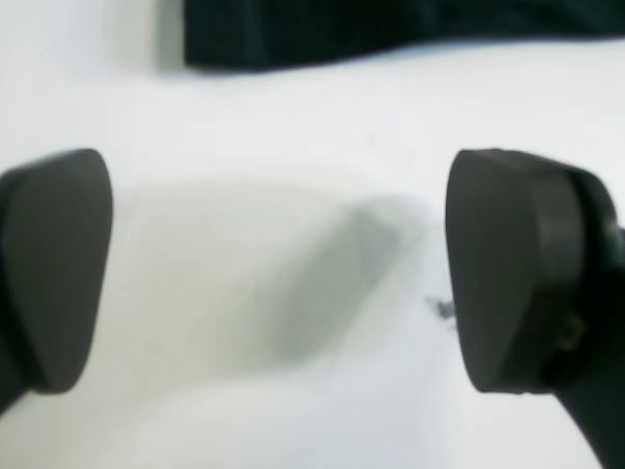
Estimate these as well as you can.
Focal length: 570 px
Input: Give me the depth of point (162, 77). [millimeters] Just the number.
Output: 137
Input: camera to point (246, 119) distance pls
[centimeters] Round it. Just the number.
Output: 13
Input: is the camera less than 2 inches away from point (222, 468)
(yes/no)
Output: no
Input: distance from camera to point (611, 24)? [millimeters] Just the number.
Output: 135
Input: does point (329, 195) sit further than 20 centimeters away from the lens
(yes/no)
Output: no
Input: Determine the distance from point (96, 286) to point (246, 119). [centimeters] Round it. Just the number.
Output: 5
